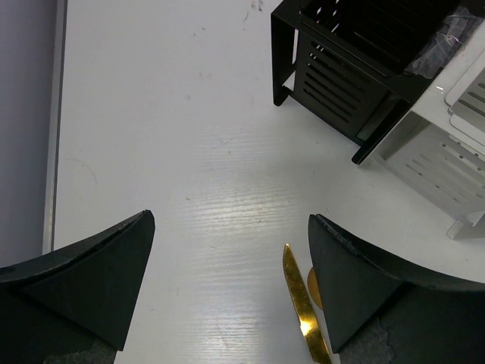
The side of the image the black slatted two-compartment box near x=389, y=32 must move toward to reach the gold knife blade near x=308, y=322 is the left.
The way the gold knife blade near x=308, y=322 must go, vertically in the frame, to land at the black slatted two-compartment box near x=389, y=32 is up.
